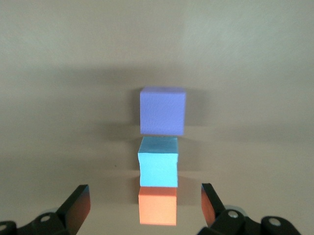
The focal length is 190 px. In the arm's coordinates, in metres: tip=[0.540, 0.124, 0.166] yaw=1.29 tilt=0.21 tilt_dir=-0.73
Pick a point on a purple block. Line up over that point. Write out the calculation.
Purple block: pixel (162, 111)
Spot straight below the gripper: (159, 125)
Offset right in the image: about 0.009 m
Offset up in the image: about 0.041 m
Image right, in the arm's axes = (cos(yaw), sin(yaw)) = (cos(1.29), sin(1.29)) = (0.277, 0.961)
Image up, in the arm's axes = (-sin(yaw), cos(yaw)) = (-0.961, 0.277)
Move = offset right * image right + offset up * image up = 0.009 * (0.277, 0.961) + 0.041 * (-0.961, 0.277) = (-0.037, 0.020) m
Target = tip + move = (0.540, 0.124) + (-0.037, 0.020) = (0.503, 0.144) m
Length of the move = sqrt((-0.037)^2 + 0.020^2) = 0.042 m
Lined up before moving (within 0.02 m)? 0.042 >= 0.02, so no
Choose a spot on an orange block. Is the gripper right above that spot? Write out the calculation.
Orange block: pixel (158, 206)
Spot straight below the gripper: (159, 125)
Offset right in the image: about 0.000 m
Offset up in the image: about -0.119 m
Image right, in the arm's axes = (cos(yaw), sin(yaw)) = (cos(1.29), sin(1.29)) = (0.277, 0.961)
Image up, in the arm's axes = (-sin(yaw), cos(yaw)) = (-0.961, 0.277)
Move = offset right * image right + offset up * image up = 0.000 * (0.277, 0.961) + (-0.119) * (-0.961, 0.277) = (0.114, -0.033) m
Target = tip + move = (0.540, 0.124) + (0.114, -0.033) = (0.654, 0.091) m
Length of the move = sqrt(0.114^2 + (-0.033)^2) = 0.119 m
Lined up (within 0.02 m)? 0.119 >= 0.02, so no
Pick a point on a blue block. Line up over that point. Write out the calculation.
Blue block: pixel (158, 168)
Spot straight below the gripper: (159, 125)
Offset right in the image: about 0.001 m
Offset up in the image: about -0.048 m
Image right, in the arm's axes = (cos(yaw), sin(yaw)) = (cos(1.29), sin(1.29)) = (0.277, 0.961)
Image up, in the arm's axes = (-sin(yaw), cos(yaw)) = (-0.961, 0.277)
Move = offset right * image right + offset up * image up = 0.001 * (0.277, 0.961) + (-0.048) * (-0.961, 0.277) = (0.046, -0.012) m
Target = tip + move = (0.540, 0.124) + (0.046, -0.012) = (0.586, 0.112) m
Length of the move = sqrt(0.046^2 + (-0.012)^2) = 0.048 m
Lined up before moving (within 0.02 m)? 0.048 >= 0.02, so no
